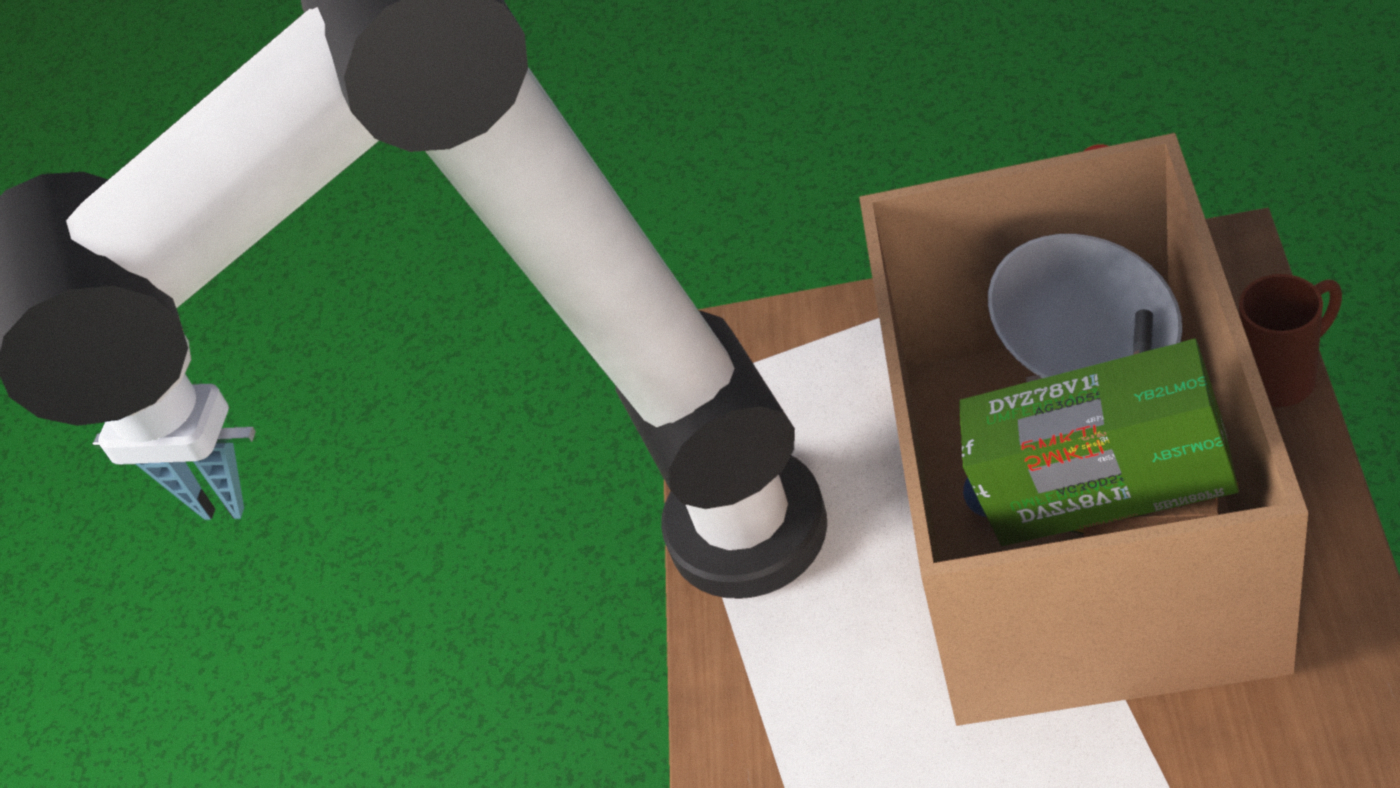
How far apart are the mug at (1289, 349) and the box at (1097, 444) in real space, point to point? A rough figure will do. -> The box at (1097, 444) lies at a distance from the mug at (1289, 349) of about 0.3m.
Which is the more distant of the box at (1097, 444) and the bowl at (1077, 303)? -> Out of the box at (1097, 444) and the bowl at (1077, 303), the one further from the camera is the bowl.
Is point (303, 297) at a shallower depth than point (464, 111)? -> nope
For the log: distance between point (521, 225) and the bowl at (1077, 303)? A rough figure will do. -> The direct distance between point (521, 225) and the bowl at (1077, 303) works out to 0.5m.
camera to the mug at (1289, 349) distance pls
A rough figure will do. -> The depth of the mug at (1289, 349) is 1.4m.
